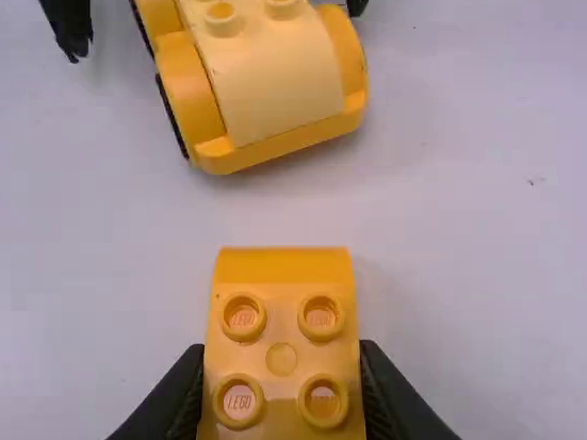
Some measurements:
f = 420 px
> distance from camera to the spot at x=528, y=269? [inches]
4.5
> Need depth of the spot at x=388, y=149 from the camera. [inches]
5.3
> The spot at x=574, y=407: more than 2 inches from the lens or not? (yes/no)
Yes
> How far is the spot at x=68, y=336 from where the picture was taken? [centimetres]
10.9
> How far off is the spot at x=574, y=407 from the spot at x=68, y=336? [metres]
0.126
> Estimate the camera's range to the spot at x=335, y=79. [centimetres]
10.5
